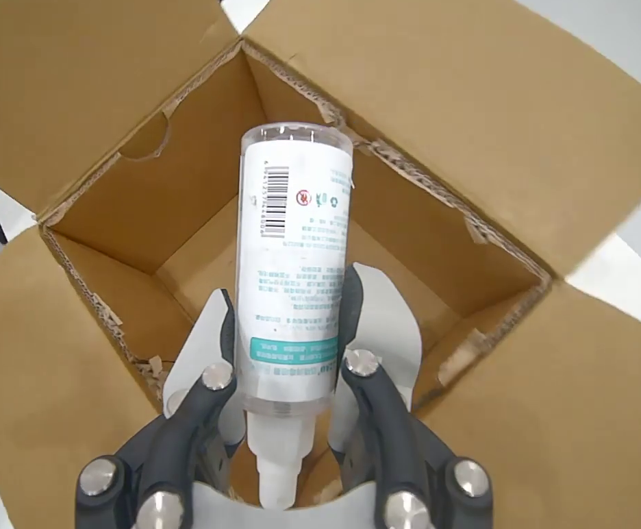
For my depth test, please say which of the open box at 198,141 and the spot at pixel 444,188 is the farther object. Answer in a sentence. The open box at 198,141, it's more distant.
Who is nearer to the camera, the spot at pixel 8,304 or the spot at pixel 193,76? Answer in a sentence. The spot at pixel 8,304 is nearer the lens.
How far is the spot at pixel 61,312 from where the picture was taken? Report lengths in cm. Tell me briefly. Roughly 22.3 centimeters from the viewpoint.
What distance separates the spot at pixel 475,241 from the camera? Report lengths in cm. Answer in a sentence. It's 22.8 centimeters away.
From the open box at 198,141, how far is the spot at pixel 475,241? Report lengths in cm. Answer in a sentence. I get 26.0 centimeters.
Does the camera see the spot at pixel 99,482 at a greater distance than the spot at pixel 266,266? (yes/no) no
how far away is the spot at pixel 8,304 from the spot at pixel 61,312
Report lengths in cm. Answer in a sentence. The distance is about 5.1 centimeters.
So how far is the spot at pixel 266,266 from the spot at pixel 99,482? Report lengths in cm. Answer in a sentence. It comes to 7.3 centimeters.
